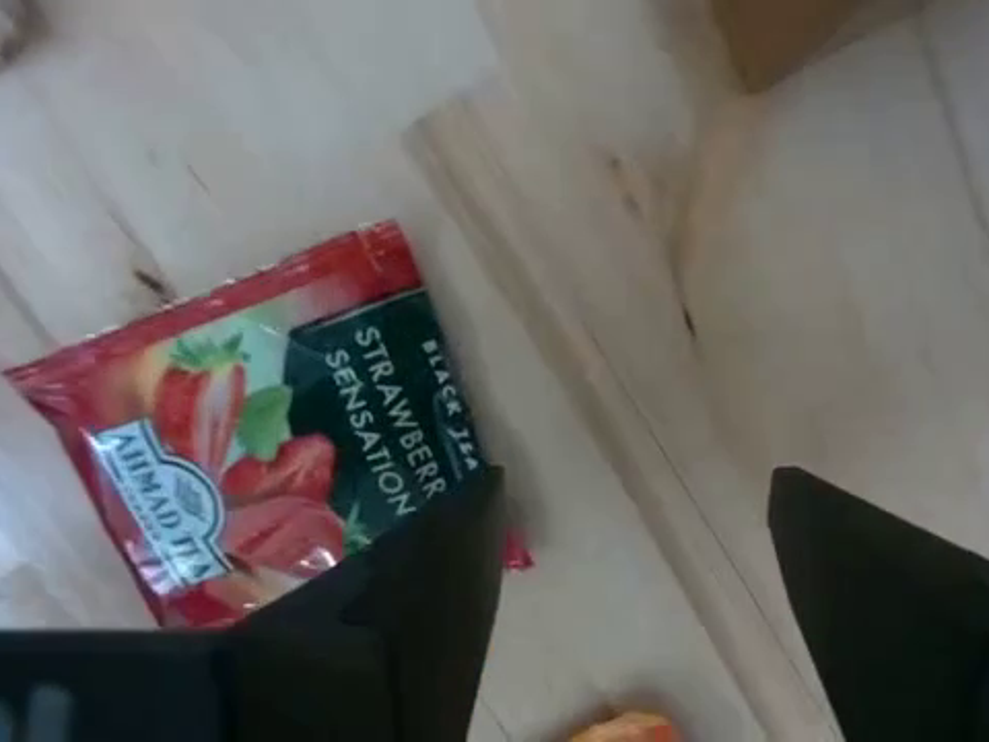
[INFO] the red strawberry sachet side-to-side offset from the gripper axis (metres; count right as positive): -0.065
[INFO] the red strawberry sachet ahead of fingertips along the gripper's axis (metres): 0.008
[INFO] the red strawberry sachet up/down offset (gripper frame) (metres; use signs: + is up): 0.009
